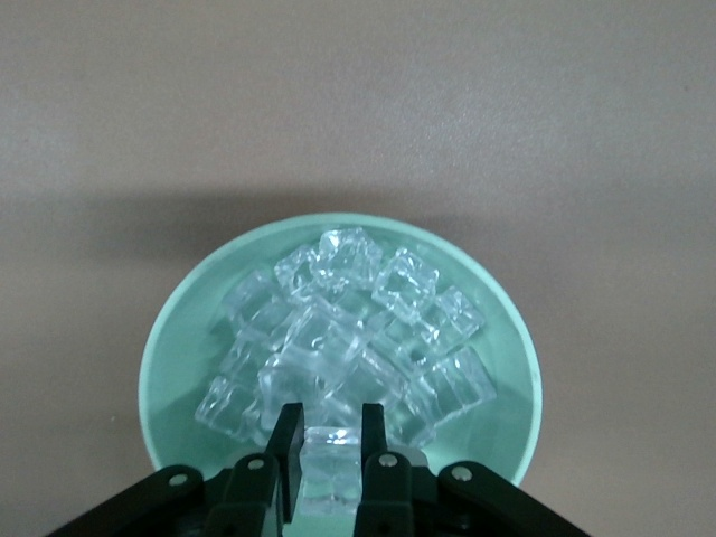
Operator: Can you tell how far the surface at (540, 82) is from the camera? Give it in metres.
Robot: 0.171
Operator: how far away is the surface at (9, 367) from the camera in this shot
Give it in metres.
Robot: 0.199
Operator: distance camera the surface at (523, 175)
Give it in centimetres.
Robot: 17.9
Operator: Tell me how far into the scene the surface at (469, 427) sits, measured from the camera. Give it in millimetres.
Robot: 167
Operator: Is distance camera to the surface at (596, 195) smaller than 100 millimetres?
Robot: Nope.
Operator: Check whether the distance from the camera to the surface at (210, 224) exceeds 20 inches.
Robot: Nope.
